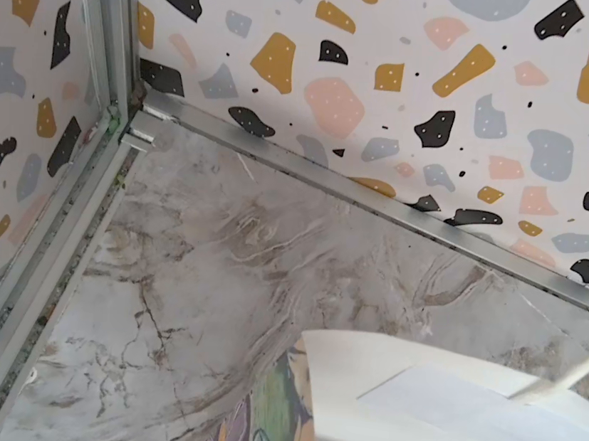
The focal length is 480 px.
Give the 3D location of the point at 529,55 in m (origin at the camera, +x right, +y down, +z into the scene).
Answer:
(0.171, -0.109, 0.382)

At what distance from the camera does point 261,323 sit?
39.8 centimetres

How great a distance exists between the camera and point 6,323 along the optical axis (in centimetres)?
36.8

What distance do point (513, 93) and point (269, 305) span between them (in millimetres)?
252

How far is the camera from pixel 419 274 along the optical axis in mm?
466

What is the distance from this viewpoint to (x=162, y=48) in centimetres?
46.5

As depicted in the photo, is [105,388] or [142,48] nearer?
[105,388]

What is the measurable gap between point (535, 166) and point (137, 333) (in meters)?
0.374

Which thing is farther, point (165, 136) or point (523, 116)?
point (165, 136)

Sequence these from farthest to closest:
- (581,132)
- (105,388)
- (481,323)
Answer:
(481,323) > (581,132) > (105,388)

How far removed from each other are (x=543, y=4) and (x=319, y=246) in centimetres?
23.4

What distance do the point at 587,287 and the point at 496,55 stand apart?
11.76 inches

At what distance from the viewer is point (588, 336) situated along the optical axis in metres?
0.488

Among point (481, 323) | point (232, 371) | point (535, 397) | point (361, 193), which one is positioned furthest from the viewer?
point (361, 193)

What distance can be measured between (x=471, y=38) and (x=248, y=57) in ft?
0.601

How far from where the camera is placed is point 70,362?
0.341 metres

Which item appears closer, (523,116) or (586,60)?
(586,60)

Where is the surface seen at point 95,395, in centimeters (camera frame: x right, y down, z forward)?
(-14.8, 12.3, 33.4)

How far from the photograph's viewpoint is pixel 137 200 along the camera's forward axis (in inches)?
16.59

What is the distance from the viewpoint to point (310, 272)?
1.426ft

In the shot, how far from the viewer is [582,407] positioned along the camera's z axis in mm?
131

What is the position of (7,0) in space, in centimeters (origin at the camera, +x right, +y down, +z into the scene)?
(-17.9, -12.5, 31.5)

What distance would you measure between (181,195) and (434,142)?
23.6cm
